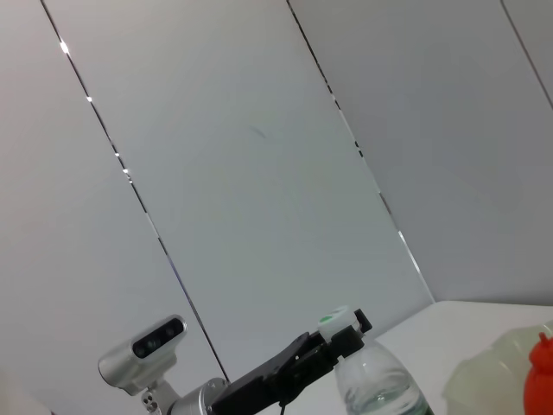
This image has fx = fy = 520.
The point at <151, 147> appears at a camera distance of 85.6 centimeters.
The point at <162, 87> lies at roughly 86.9 centimeters from the camera.
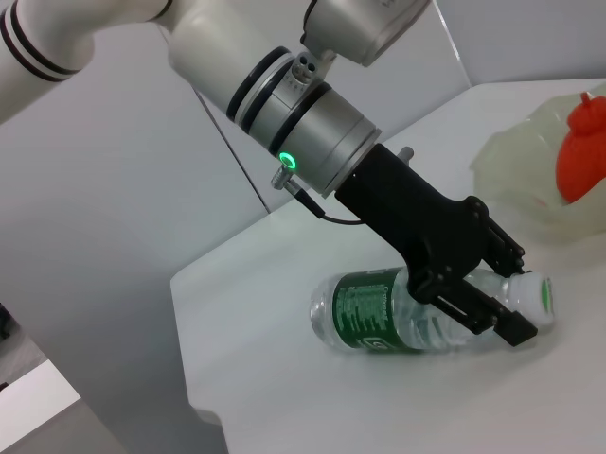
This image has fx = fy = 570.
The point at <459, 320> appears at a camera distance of 35.3 centimeters.
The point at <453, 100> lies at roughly 97.4 centimeters from the camera.
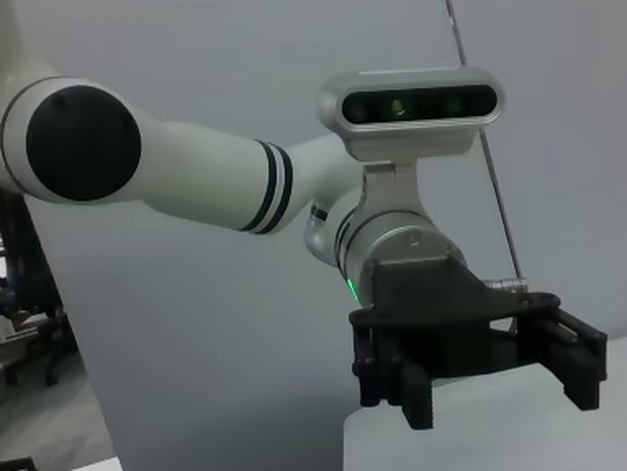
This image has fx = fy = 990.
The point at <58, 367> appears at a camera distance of 464.8 centimeters.
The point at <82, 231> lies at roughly 86.9 centimeters from the camera.
